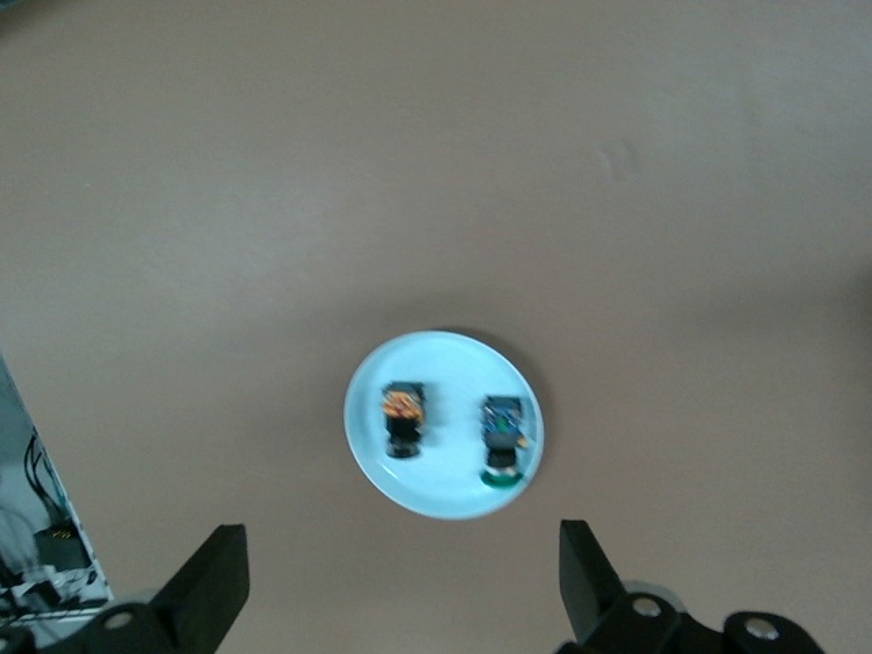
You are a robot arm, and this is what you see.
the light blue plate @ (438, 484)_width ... 18.6cm
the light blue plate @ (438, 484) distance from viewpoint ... 51.4cm
